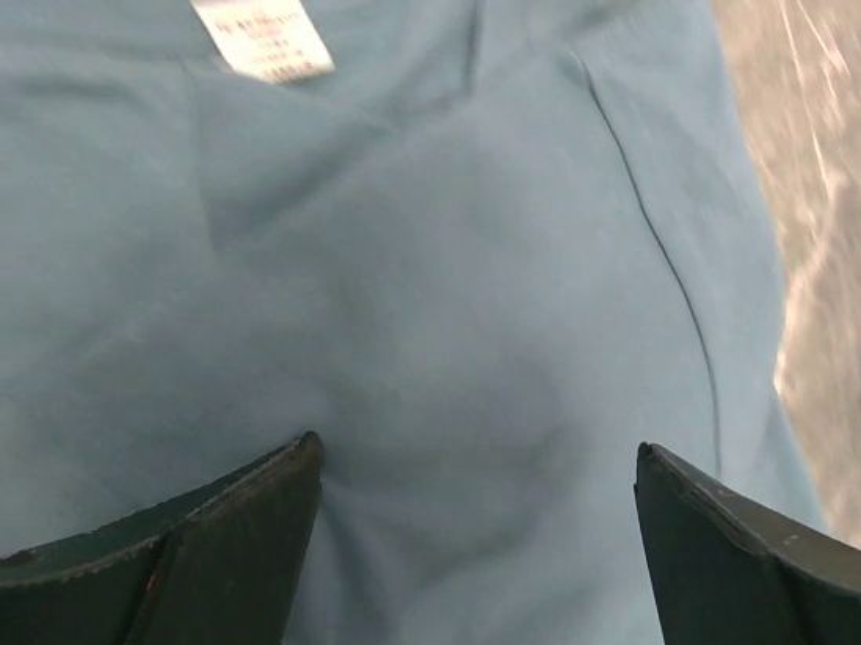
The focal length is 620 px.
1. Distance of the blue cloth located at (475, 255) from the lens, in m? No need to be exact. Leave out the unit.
0.19
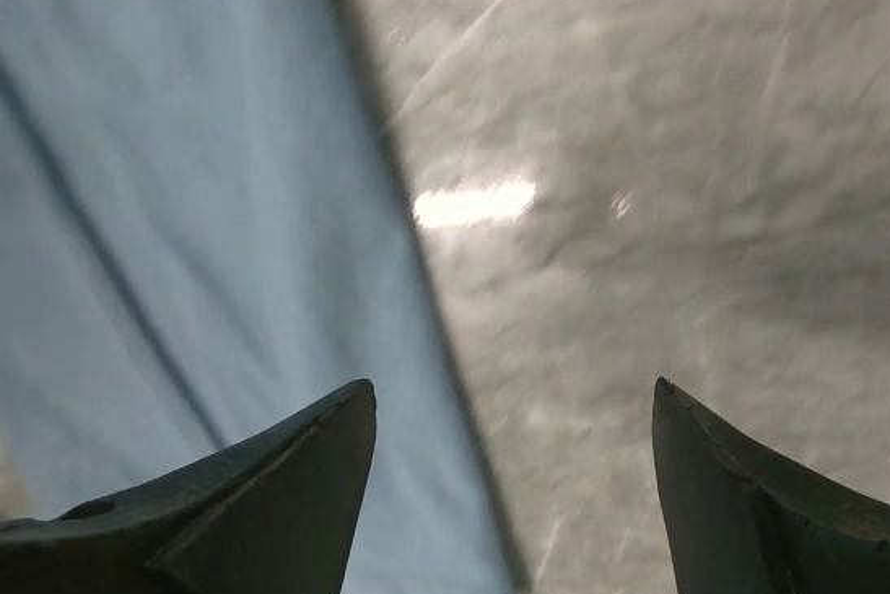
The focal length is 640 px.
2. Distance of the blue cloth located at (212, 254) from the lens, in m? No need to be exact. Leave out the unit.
0.22
